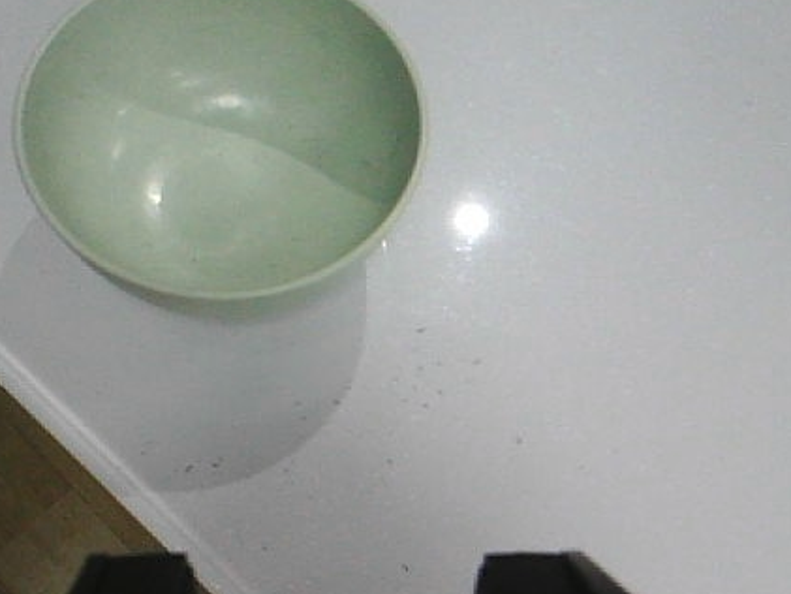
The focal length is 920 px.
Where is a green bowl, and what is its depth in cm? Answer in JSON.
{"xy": [218, 119], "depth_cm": 35.2}
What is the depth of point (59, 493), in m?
1.06
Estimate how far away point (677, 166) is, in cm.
38.0
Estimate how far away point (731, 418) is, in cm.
34.0
